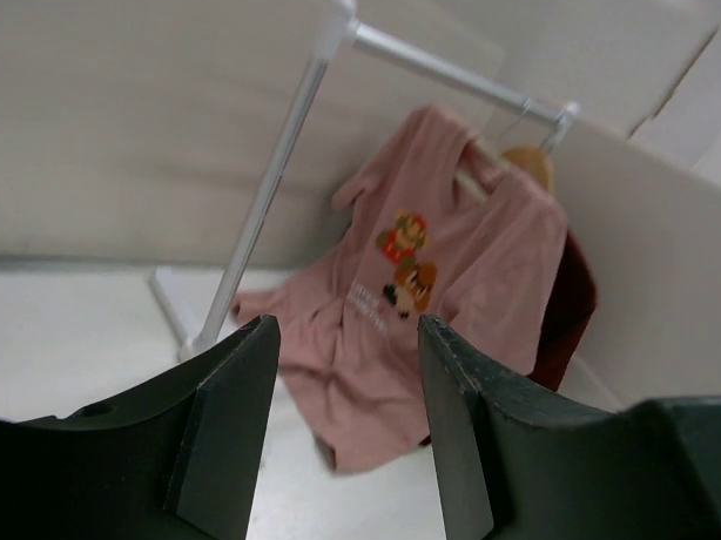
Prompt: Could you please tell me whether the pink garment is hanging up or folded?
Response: Hanging up

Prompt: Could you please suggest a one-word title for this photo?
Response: Clothing

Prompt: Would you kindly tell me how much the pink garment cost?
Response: Sorry, the photo can't tell me.

Prompt: Say the depth of the spot at pixel x=197, y=31.
Response: 61.4 cm

Prompt: please estimate depth for the spot at pixel x=188, y=338
Response: 65.5 cm

Prompt: Need depth of the t-shirt at x=455, y=265 from the camera.
Response: 73.9 cm

